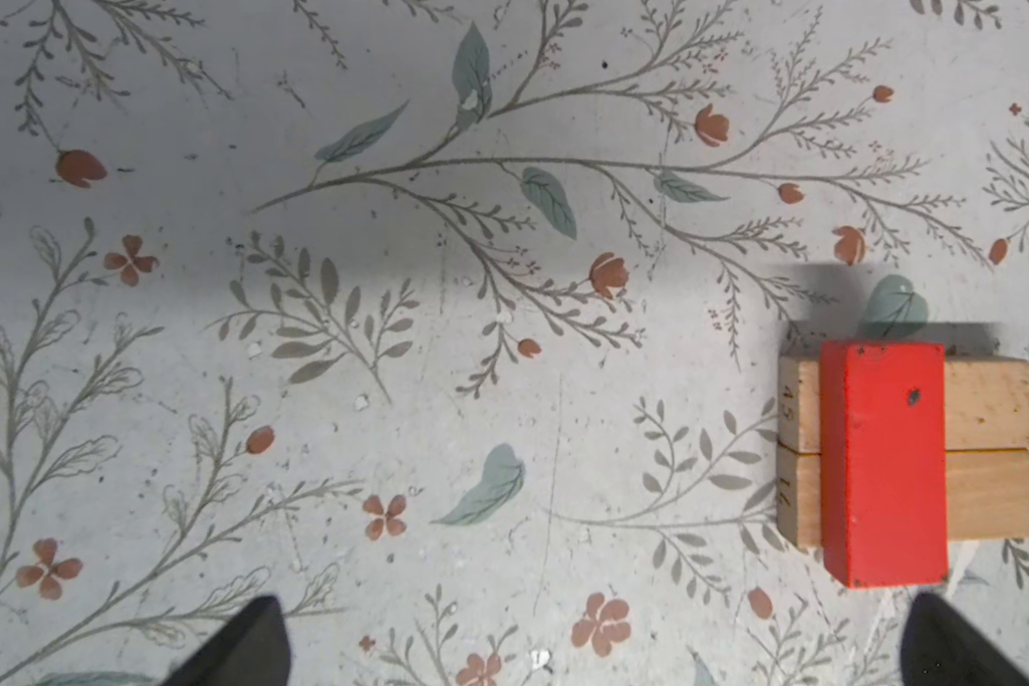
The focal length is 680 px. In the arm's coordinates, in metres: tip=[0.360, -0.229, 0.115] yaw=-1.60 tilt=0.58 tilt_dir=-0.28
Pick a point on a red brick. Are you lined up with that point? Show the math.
Red brick: at (882, 467)
Spot straight below the gripper: (531, 474)
Error right in the picture: about 0.091 m
Error up in the picture: about 0.005 m
Picture right, in the arm's axes = (cos(yaw), sin(yaw)) = (cos(-1.60), sin(-1.60)) = (-0.029, -1.000)
Picture up, in the arm's axes = (-sin(yaw), cos(yaw)) = (1.000, -0.029)
Move = error right * picture right + error up * picture up = 0.091 * (-0.029, -1.000) + 0.005 * (1.000, -0.029) = (0.002, -0.091) m
Target = tip + move = (0.360, -0.229) + (0.002, -0.091) = (0.362, -0.320) m
Length of the move = sqrt(0.002^2 + (-0.091)^2) = 0.091 m
Lined up (within 0.02 m)? 0.091 >= 0.02, so no
